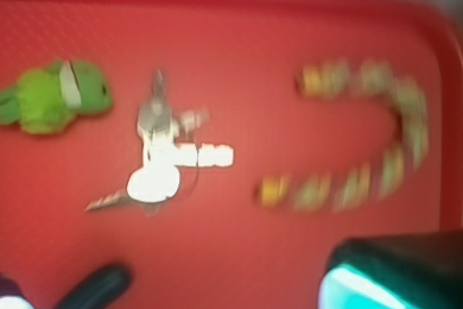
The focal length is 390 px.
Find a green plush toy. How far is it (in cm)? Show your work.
Pixel: (46, 98)
Edges: (36, 69), (58, 132)
Apparent span = sqrt((58 - 36)**2 + (132 - 69)**2) = 67 px
Actual span ~ 4.1 cm
Distance = focal length * actual span / apparent span = 390 * 4.1 / 67 = 23.9 cm
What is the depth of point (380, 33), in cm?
29.2
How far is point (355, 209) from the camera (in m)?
0.285
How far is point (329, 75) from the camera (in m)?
0.273
